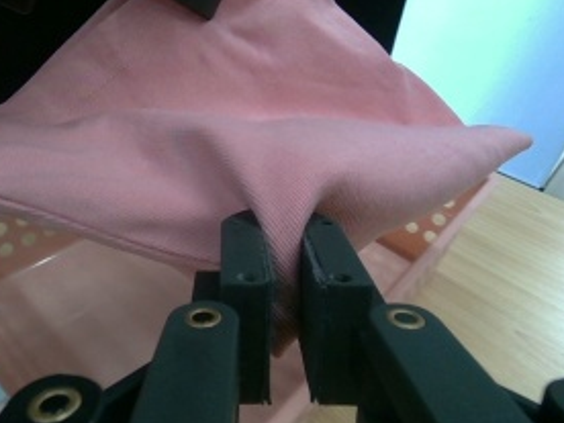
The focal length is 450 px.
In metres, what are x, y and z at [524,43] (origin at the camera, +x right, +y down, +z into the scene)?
(0.770, -0.537, 1.514)

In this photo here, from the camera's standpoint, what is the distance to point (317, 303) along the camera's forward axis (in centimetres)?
7.8

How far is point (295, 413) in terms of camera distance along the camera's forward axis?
0.158 metres

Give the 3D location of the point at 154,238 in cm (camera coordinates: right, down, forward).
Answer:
(-2.9, 0.6, 10.0)

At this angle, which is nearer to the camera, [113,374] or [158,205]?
[158,205]

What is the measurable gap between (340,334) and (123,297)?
0.222 meters

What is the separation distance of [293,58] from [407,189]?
3.58 inches

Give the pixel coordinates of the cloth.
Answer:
[215, 150]

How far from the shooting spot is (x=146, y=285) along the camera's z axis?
0.279 metres

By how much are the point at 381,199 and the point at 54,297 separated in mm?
226

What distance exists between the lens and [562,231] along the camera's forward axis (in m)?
0.410

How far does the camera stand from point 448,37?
1.633 metres

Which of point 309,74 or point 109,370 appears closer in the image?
point 309,74

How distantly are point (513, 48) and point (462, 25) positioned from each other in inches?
7.11

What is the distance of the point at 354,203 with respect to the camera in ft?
0.359

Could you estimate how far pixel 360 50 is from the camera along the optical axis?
0.188 meters

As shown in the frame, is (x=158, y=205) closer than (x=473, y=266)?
Yes

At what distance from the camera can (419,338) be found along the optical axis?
0.214 ft
